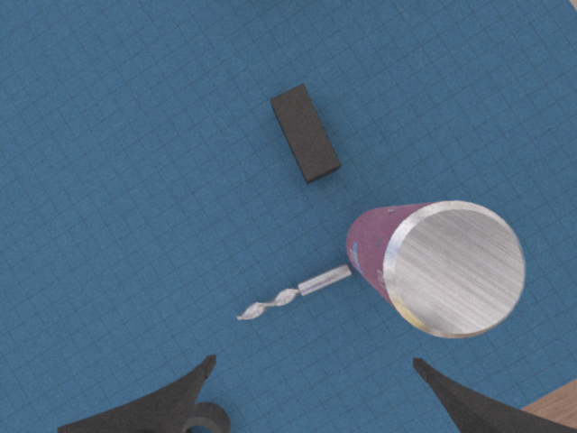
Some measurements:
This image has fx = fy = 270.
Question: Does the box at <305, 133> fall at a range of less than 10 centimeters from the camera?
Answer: no

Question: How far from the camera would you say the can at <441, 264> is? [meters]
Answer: 0.124 meters

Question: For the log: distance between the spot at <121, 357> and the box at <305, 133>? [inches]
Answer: 10.8 inches

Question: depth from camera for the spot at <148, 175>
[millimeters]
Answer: 258 millimeters

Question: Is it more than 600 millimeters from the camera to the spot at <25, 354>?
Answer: no

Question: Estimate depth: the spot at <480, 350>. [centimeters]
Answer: 24.1 centimeters

